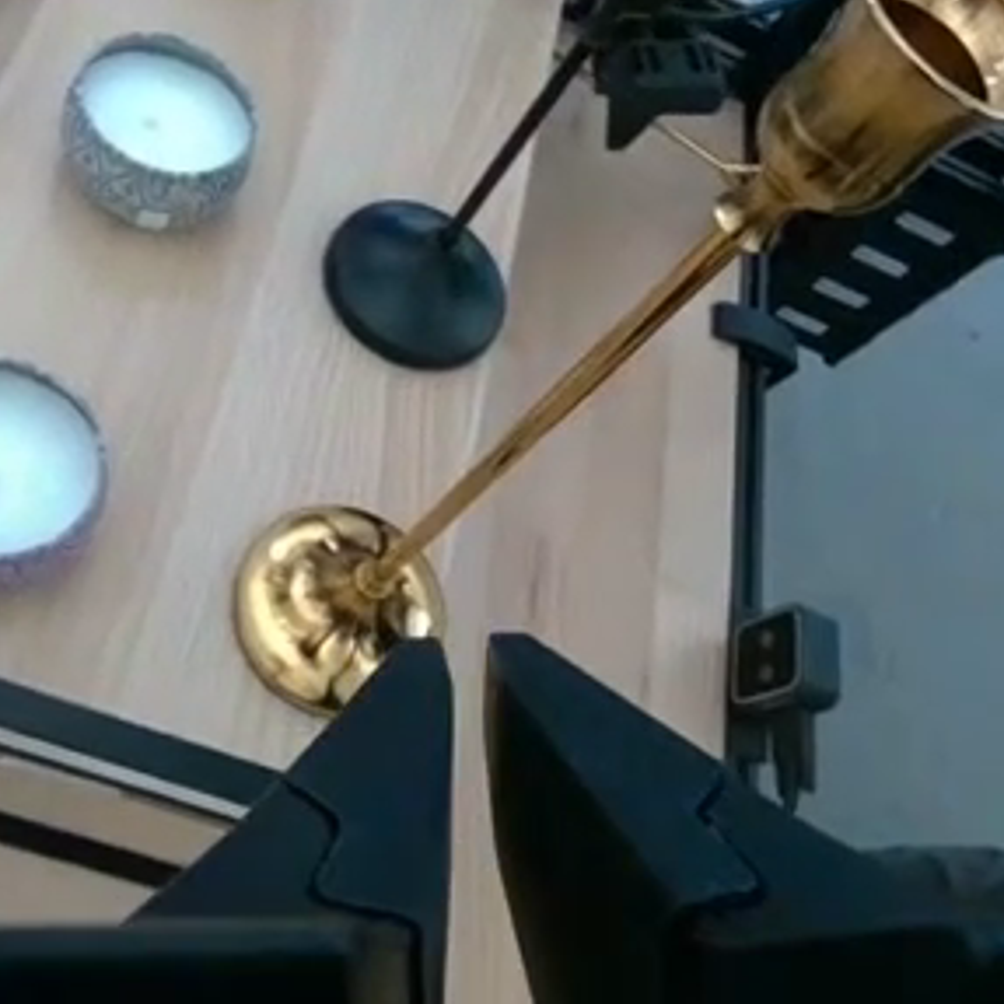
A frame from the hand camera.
**What does the white candle at pixel (169, 113) measure across, in cm? No need to be exact.**
6

**How far away does the white candle at pixel (169, 113) sit from the point where this was shot, in cm? No need to be exact.**
37

